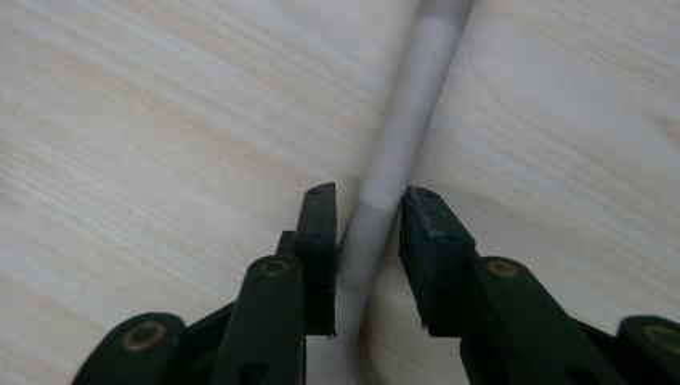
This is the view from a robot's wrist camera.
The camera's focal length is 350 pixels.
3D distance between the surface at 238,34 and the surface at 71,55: 6.0 centimetres.
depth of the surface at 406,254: 9.1 centimetres.
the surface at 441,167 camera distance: 11.9 centimetres.
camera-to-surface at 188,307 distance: 12.2 centimetres.
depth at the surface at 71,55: 12.2 centimetres.
